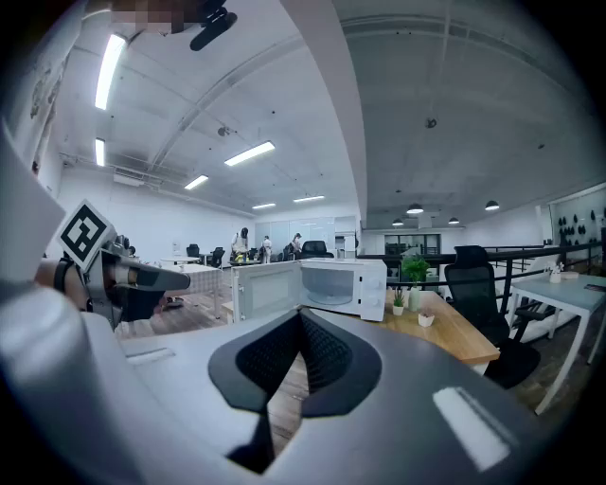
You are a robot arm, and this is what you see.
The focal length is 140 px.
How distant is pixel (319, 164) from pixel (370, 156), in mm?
1409 mm.

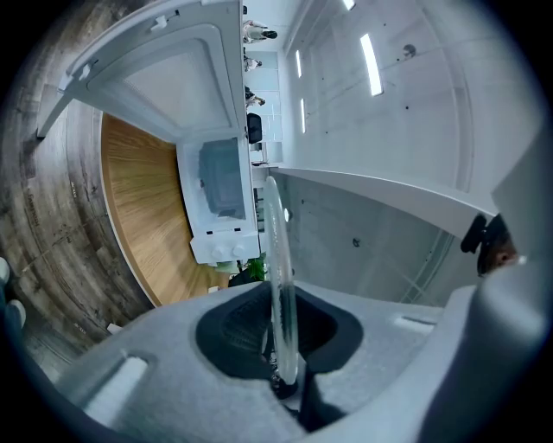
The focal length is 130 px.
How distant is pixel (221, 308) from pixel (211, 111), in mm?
350 mm.

